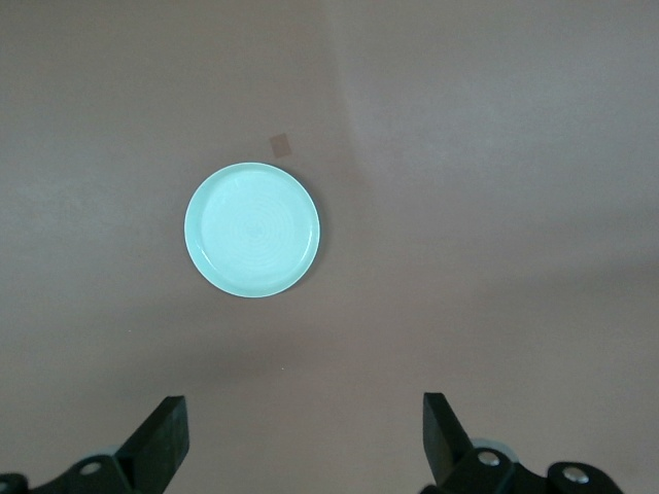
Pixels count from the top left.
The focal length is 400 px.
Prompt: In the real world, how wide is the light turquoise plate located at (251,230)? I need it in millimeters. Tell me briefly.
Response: Best guess: 187 mm.

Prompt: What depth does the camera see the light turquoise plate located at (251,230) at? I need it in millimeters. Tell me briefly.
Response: The light turquoise plate located at (251,230) sits about 559 mm away.

